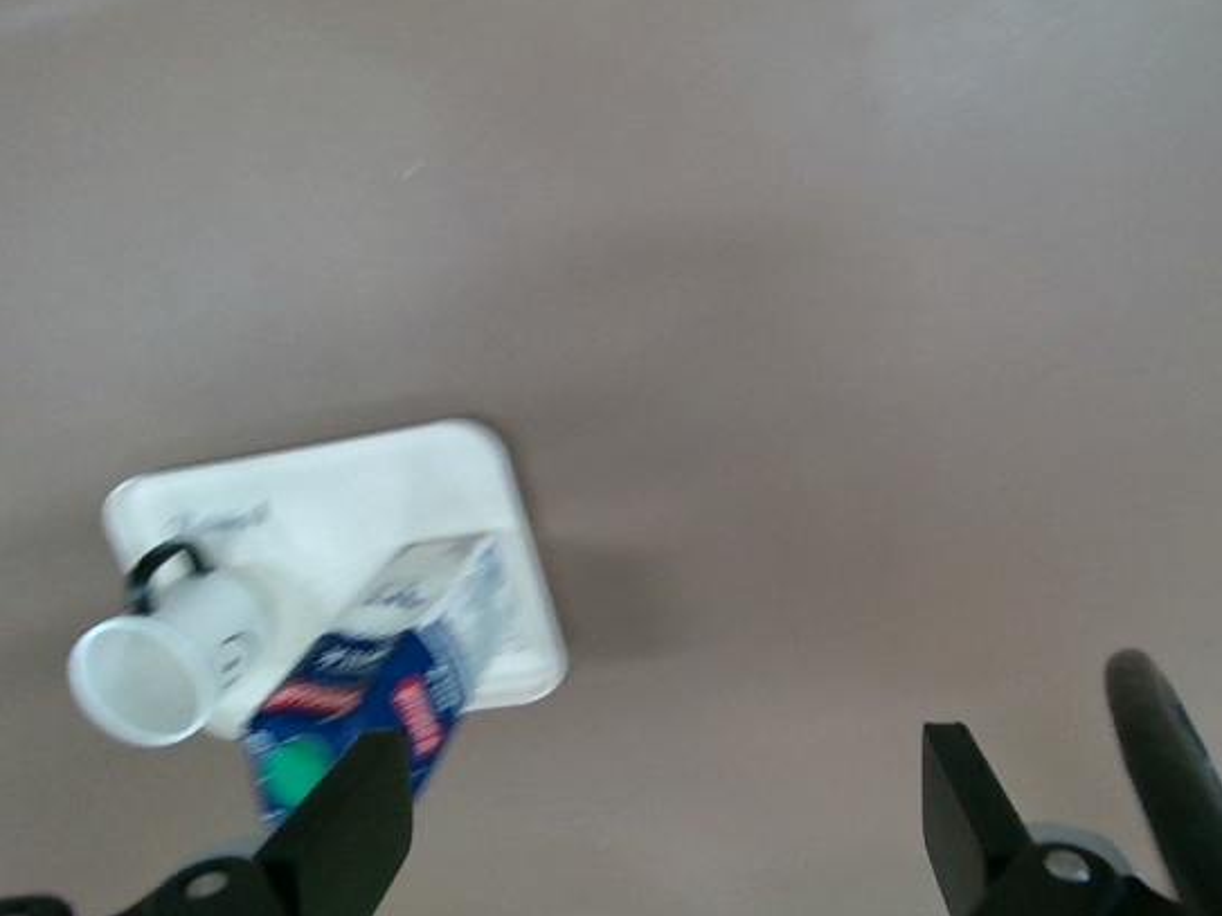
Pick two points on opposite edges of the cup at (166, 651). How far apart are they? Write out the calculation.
True span: about 7.8 cm
Edge pixels: (122, 617), (220, 694)
Apparent span = sqrt((220 - 122)^2 + (694 - 617)^2) = 125 px
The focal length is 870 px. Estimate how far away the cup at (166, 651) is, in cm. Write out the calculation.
Depth = focal length * true span / apparent span = 870 * 7.8 / 125 = 54.3 cm
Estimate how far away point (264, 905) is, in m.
0.10
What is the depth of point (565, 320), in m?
0.56
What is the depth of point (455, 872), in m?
0.72
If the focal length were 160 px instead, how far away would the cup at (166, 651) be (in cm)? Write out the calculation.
Depth = focal length * true span / apparent span = 160 * 7.8 / 125 = 10.0 cm
